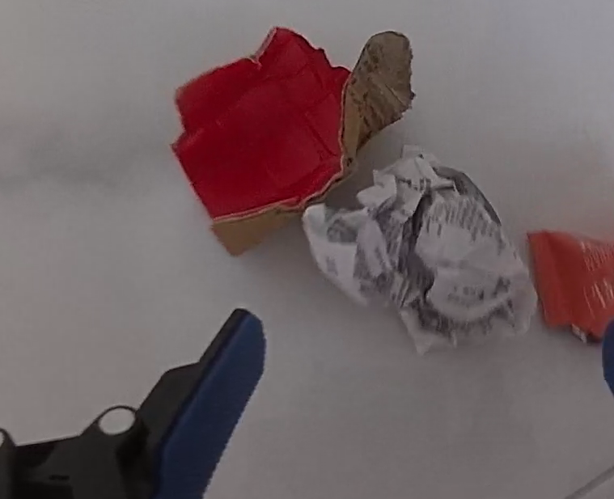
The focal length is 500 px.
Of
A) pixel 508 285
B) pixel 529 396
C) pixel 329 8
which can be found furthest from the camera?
pixel 329 8

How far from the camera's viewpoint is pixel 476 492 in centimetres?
15.5

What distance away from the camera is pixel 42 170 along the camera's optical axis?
0.224 m

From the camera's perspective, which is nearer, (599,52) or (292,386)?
(292,386)

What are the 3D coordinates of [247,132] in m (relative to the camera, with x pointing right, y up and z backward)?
(-0.026, 0.047, -0.201)

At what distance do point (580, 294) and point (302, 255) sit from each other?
0.342 ft

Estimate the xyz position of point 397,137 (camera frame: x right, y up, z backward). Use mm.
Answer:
(37, 47, -201)

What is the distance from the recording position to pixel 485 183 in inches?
7.44

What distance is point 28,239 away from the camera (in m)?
0.213

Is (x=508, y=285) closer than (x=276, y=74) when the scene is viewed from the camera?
Yes

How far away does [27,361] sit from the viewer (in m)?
0.195

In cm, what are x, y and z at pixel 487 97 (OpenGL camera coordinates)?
(7.8, 6.7, -20.1)

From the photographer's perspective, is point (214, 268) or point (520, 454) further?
point (214, 268)

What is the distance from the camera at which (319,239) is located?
5.87 inches

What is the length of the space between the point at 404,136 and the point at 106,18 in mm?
188

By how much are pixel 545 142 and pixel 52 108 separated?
246 millimetres

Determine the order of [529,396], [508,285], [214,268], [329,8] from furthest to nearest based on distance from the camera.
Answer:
1. [329,8]
2. [214,268]
3. [529,396]
4. [508,285]

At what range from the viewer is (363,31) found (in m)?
0.221

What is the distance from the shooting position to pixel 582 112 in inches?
7.57

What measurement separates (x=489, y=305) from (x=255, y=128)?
118mm

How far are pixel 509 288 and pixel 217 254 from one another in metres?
0.112

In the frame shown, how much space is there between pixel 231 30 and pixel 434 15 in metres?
0.102

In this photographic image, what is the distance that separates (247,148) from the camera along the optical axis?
0.662 feet
